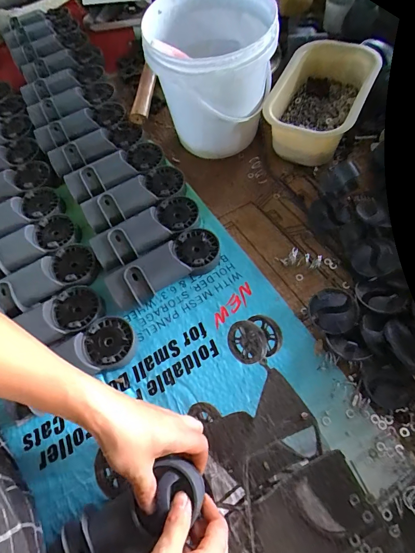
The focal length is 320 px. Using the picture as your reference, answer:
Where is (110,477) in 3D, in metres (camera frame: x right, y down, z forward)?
(-0.112, 0.230, 0.372)

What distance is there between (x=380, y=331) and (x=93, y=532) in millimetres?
372

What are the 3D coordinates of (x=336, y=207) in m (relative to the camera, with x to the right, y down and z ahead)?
(0.187, -0.100, 0.471)

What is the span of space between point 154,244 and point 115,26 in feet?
2.146

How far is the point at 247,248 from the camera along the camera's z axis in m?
0.482

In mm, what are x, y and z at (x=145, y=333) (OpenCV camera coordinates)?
(-83, 76, 437)

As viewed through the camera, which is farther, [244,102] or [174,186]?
[174,186]

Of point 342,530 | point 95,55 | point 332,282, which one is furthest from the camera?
point 95,55

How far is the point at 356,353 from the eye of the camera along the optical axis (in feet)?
1.249

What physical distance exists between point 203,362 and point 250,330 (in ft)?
0.240

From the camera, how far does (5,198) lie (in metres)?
0.534

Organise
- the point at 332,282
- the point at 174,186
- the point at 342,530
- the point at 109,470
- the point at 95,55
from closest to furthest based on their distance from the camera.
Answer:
the point at 342,530, the point at 109,470, the point at 332,282, the point at 174,186, the point at 95,55

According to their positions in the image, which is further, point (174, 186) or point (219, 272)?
point (174, 186)

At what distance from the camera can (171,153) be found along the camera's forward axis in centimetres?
56.4

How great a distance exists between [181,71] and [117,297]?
0.295 meters

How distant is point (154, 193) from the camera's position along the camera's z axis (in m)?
0.507

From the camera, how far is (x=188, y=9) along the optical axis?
0.476m

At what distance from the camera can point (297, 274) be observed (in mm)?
451

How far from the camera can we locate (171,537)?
10.86 inches

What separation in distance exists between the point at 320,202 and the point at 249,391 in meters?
0.290

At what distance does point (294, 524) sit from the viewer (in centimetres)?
33.5

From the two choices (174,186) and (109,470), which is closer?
(109,470)

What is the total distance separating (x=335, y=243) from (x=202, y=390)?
27.1cm
